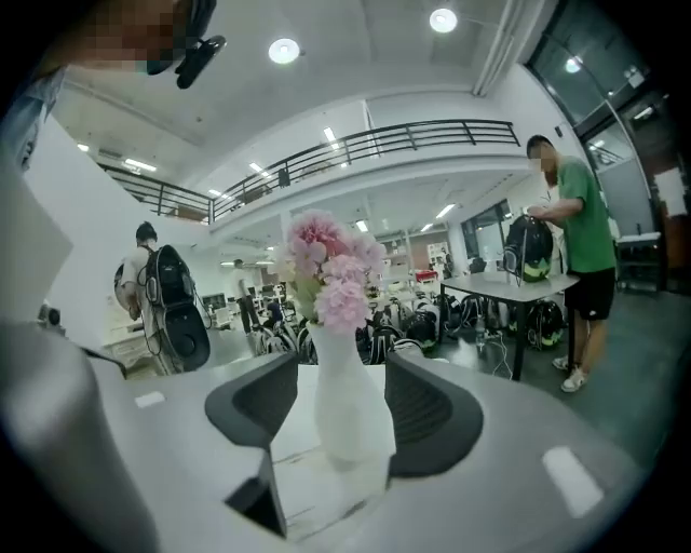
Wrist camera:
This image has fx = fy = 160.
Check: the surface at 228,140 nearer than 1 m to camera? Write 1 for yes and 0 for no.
0
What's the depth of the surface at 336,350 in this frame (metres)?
About 0.18 m.
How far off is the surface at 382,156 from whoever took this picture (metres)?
2.63 m from the camera.
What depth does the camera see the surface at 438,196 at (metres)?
About 3.37 m.
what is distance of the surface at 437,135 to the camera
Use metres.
Its depth is about 2.26 m.
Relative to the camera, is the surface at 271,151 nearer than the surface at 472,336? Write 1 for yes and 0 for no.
0
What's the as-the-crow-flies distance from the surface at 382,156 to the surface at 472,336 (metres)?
Just about 3.23 m.
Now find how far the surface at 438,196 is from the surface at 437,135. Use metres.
Just about 1.43 m.
